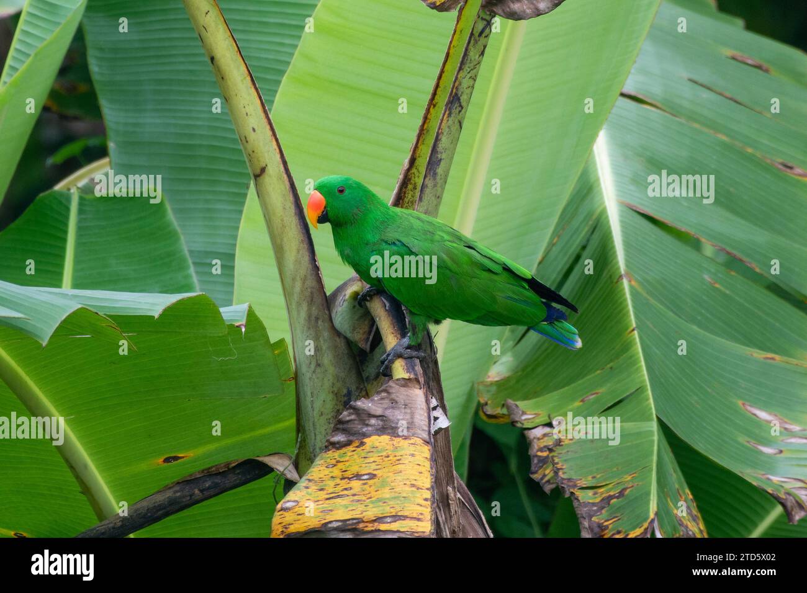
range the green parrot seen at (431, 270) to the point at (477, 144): 0.25 m.
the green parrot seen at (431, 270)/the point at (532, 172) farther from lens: The point at (532, 172).
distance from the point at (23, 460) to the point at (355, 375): 0.40 m.
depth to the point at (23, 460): 1.21 m.
